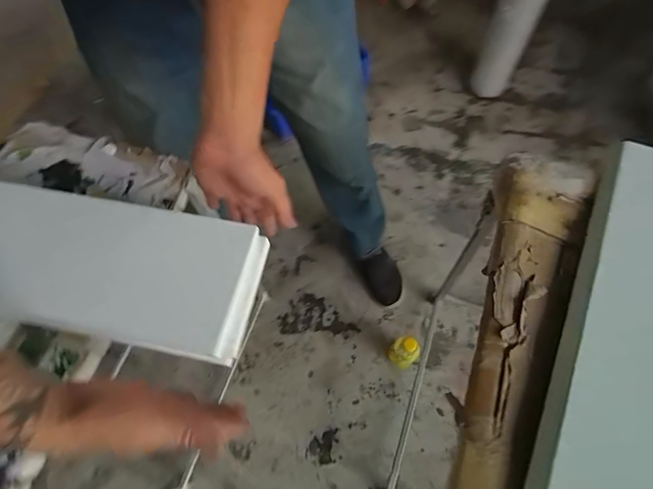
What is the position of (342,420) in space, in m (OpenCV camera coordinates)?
(0.039, 0.437, 0.894)

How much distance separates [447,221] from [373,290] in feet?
1.109

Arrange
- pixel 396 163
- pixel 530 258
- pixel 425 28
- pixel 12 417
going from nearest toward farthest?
1. pixel 12 417
2. pixel 530 258
3. pixel 396 163
4. pixel 425 28

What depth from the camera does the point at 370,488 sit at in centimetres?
82.2

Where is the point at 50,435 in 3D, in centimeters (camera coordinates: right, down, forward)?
(-19.8, 13.7, 25.6)

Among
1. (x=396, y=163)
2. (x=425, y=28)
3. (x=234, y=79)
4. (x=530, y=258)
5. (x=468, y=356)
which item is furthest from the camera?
(x=425, y=28)

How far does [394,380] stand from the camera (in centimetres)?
92.2

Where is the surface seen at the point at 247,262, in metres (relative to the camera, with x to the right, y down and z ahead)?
(-0.078, 0.018, 0.356)

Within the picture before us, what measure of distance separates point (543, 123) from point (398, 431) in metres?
1.077

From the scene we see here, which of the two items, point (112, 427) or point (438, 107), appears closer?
point (112, 427)

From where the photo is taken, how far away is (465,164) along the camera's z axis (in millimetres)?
1193

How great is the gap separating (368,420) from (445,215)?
0.645 m

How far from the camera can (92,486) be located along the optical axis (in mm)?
854

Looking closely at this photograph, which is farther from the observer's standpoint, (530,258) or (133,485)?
(133,485)

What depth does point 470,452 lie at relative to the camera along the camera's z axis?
0.342m

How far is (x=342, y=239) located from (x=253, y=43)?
762 mm

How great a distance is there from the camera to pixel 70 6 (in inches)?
18.07

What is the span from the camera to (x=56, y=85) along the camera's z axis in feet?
4.532

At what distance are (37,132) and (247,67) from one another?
0.405 m

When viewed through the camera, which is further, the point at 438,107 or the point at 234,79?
the point at 438,107

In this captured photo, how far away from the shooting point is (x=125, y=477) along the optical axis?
0.904m

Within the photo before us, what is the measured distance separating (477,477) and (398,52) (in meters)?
1.590

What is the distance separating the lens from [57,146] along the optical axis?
21.06 inches
